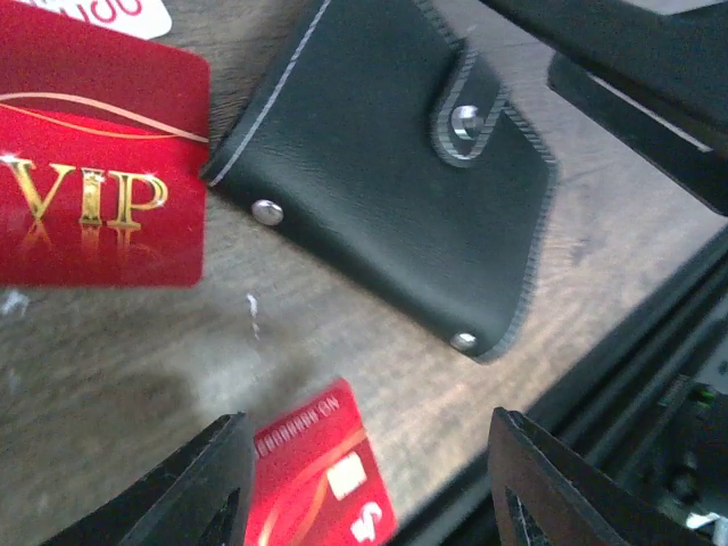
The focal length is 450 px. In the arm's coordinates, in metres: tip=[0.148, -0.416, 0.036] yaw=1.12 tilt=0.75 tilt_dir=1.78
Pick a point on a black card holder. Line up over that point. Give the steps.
Black card holder: at (380, 147)
Spot straight below the gripper: (303, 406)
Gap right in the picture ≈ 0.014 m
Gap up in the picture ≈ 0.068 m
Picture right, in the arm's axes = (cos(yaw), sin(yaw)) = (cos(1.12), sin(1.12)) = (0.436, 0.900)
Picture up, in the arm's axes = (-sin(yaw), cos(yaw)) = (-0.900, 0.436)
Move = gap right × picture right + gap up × picture up = 0.014 × (0.436, 0.900) + 0.068 × (-0.900, 0.436) = (-0.055, 0.042) m
Target = tip + move = (0.148, -0.416) + (-0.055, 0.042) = (0.093, -0.374) m
Distance to move = √((-0.055)² + 0.042²) = 0.069 m
Lined up already (within 0.02 m)? 0.069 ≥ 0.02, so no
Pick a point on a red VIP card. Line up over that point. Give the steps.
Red VIP card: at (105, 107)
Spot straight below the gripper: (303, 406)
Gap right in the picture ≈ -0.046 m
Gap up in the picture ≈ 0.071 m
Picture right, in the arm's axes = (cos(yaw), sin(yaw)) = (cos(1.12), sin(1.12)) = (0.436, 0.900)
Picture up, in the arm's axes = (-sin(yaw), cos(yaw)) = (-0.900, 0.436)
Move = gap right × picture right + gap up × picture up = -0.046 × (0.436, 0.900) + 0.071 × (-0.900, 0.436) = (-0.084, -0.010) m
Target = tip + move = (0.148, -0.416) + (-0.084, -0.010) = (0.064, -0.426) m
Distance to move = √((-0.084)² + (-0.010)²) = 0.085 m
Lined up already (within 0.02 m)? 0.085 ≥ 0.02, so no
